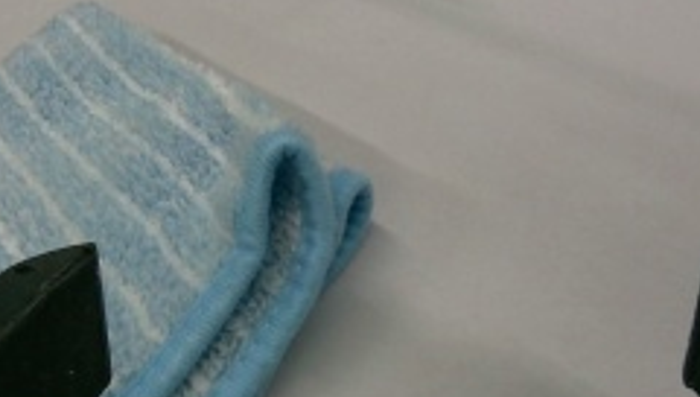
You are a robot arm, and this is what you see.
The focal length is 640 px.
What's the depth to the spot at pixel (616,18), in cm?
19.4 centimetres
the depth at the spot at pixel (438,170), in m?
0.172 metres
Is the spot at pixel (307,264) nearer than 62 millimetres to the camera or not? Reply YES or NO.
NO
